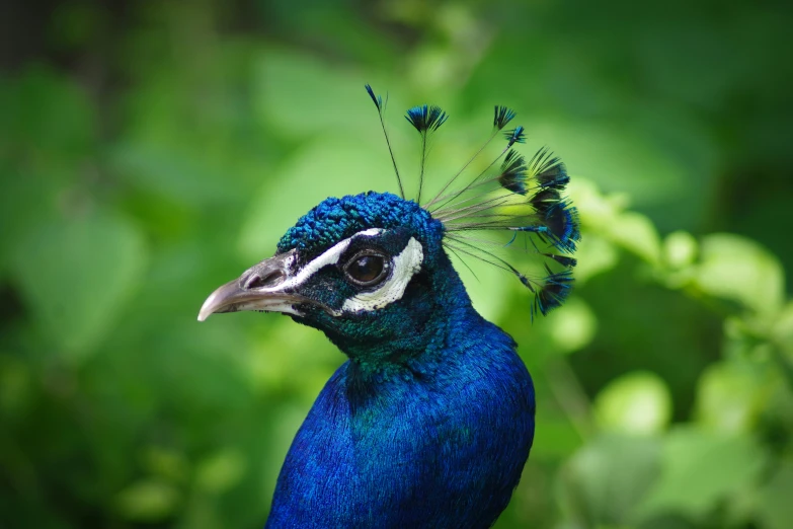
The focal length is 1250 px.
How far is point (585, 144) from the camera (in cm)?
60.2
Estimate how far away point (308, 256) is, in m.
0.394
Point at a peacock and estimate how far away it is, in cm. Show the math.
Location: (414, 337)
Edge pixels: (360, 526), (496, 106)
Apparent size = √((496 − 360)² + (526 − 106)²) = 441 px
Real size ≈ 14.5 cm
Depth = focal length × real size ÷ apparent size = 1250 × 14.5 ÷ 441 = 41.1 cm
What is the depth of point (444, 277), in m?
0.411
